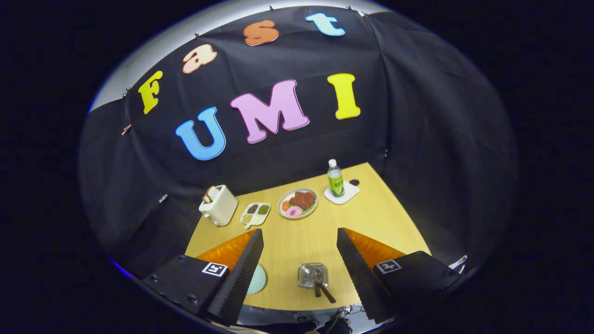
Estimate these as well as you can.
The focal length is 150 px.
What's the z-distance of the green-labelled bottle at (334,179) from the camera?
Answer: Roughly 625 mm.
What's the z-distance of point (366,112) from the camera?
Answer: Roughly 789 mm.
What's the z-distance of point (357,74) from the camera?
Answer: Roughly 640 mm.
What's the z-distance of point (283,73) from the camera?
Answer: Roughly 621 mm.
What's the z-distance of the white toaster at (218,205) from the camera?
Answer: Roughly 724 mm.
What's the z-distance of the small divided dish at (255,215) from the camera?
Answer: Roughly 750 mm.
